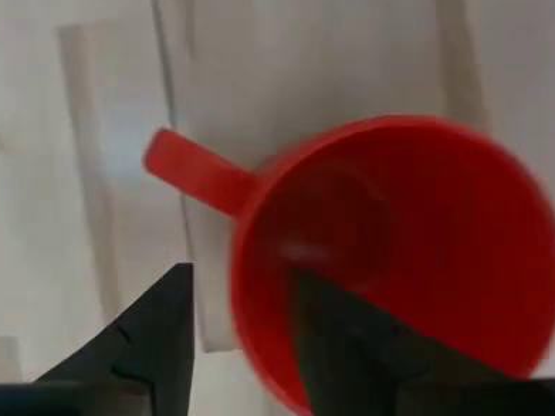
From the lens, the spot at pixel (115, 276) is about 20.5 cm away.
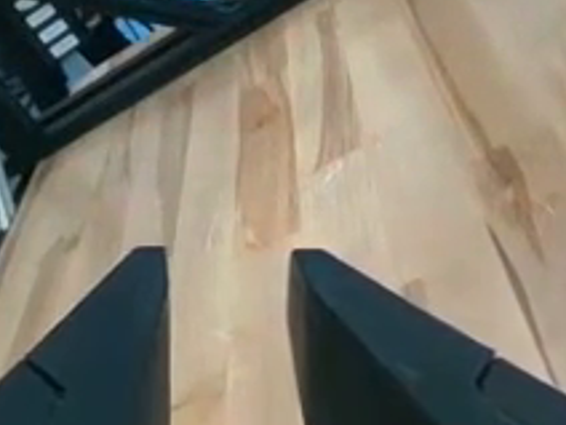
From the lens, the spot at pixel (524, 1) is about 52.3 cm away.
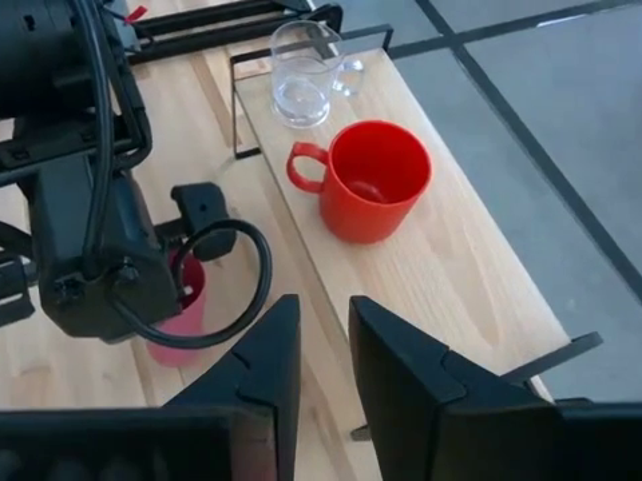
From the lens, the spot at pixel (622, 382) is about 146.9 cm away.
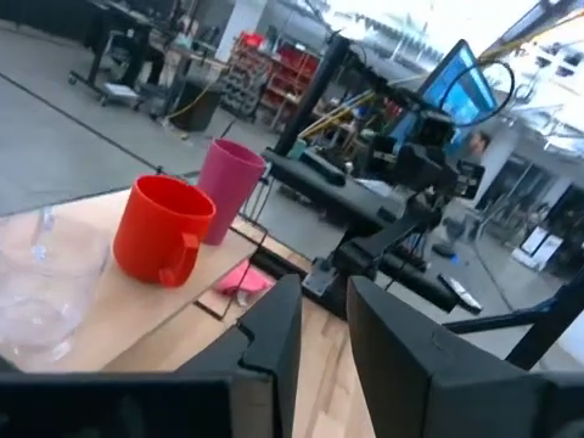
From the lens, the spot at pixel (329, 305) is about 95.1 cm away.
